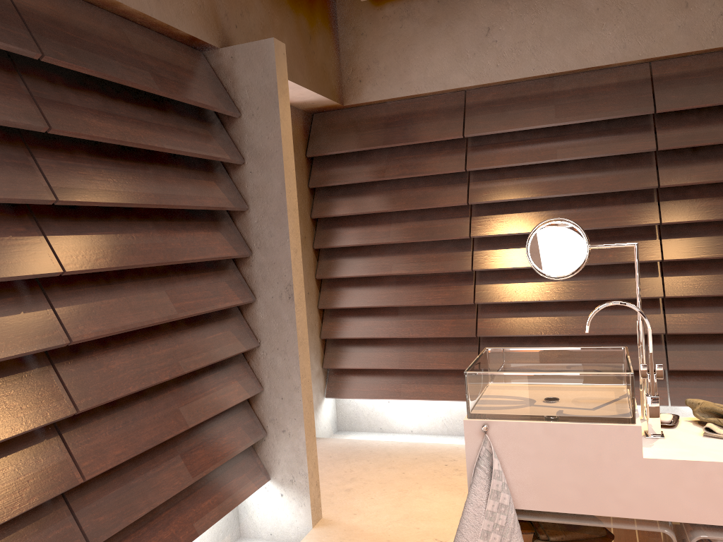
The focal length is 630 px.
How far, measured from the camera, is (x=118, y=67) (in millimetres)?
1935

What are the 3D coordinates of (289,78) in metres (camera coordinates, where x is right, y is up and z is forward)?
(-0.36, 0.97, 3.16)

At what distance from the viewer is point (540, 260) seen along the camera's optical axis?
1863 millimetres

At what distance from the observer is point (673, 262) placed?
3282mm

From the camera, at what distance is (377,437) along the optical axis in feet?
12.9

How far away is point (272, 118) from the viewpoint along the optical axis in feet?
8.24

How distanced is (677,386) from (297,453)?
6.71ft

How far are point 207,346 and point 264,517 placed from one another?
863 mm

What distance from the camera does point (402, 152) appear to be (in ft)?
12.3

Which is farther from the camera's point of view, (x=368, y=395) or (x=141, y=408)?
(x=368, y=395)

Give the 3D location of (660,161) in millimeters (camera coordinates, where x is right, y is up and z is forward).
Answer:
(1552, 570, 3250)

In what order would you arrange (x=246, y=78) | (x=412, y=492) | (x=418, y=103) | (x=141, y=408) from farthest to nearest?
1. (x=418, y=103)
2. (x=412, y=492)
3. (x=246, y=78)
4. (x=141, y=408)

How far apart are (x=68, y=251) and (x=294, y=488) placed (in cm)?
140

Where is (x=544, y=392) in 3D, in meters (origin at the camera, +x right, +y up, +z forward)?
(0.46, -0.30, 1.56)

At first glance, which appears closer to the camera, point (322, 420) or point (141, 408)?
point (141, 408)

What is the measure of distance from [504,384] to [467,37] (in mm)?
2546

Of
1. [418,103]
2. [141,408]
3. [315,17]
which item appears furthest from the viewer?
[418,103]

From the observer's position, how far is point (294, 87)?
330 cm

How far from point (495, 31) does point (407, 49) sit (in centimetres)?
51

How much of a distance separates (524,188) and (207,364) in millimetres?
2048

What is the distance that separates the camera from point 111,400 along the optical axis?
181 cm

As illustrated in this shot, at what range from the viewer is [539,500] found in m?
1.58

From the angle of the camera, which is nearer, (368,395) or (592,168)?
(592,168)
